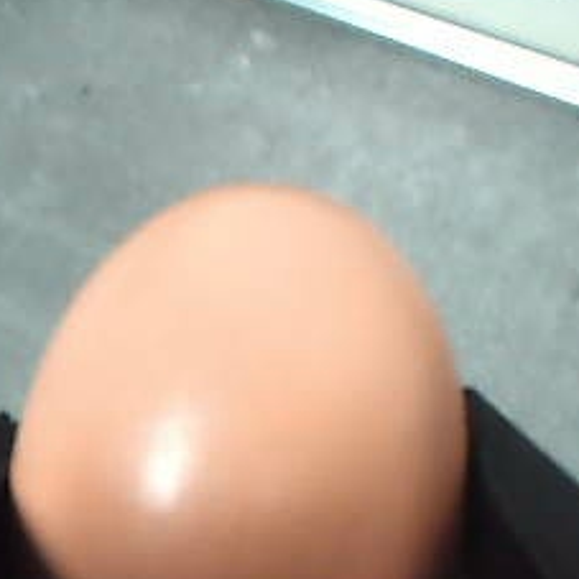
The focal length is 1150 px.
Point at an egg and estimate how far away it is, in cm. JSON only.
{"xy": [241, 452], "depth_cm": 8.8}
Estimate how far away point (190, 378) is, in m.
0.09
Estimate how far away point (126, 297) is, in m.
0.10
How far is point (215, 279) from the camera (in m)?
0.10
